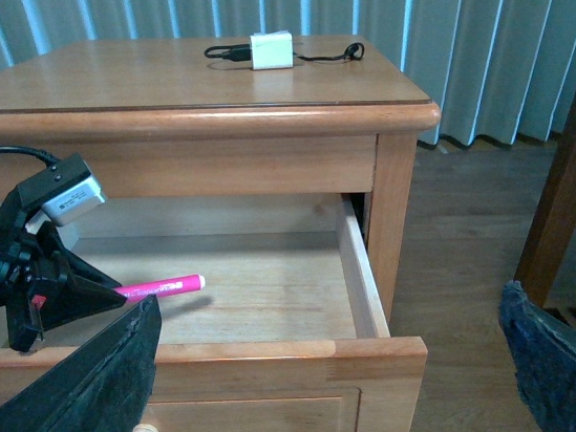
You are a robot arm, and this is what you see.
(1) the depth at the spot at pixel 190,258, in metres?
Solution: It's about 0.491 metres away.
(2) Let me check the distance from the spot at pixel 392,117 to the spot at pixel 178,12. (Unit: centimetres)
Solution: The distance is about 111.7 centimetres.
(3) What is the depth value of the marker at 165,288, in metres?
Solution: 0.379 metres, roughly.
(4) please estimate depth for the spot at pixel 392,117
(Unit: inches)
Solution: I'd say 14.1 inches.
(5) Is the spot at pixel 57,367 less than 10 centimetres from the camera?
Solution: Yes.
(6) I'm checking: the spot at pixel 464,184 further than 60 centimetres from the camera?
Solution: Yes.
